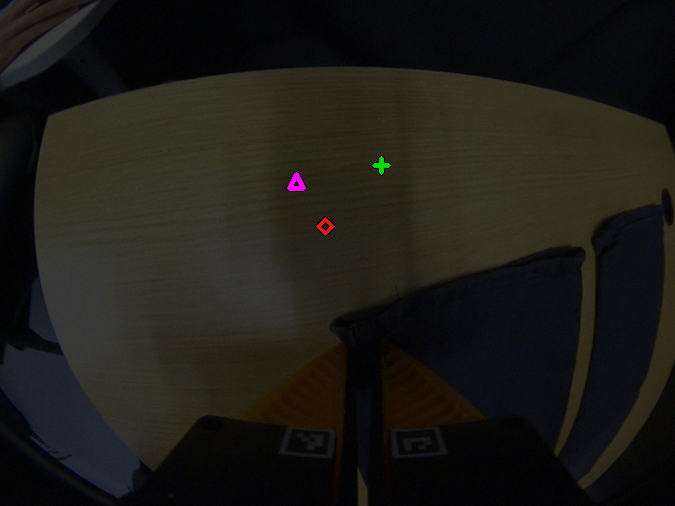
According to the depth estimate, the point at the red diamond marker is 150 millimetres from the camera.
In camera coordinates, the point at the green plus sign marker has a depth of 156 millimetres.
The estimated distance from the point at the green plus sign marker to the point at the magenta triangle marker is 47 millimetres.
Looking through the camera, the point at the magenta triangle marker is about 149 millimetres away.
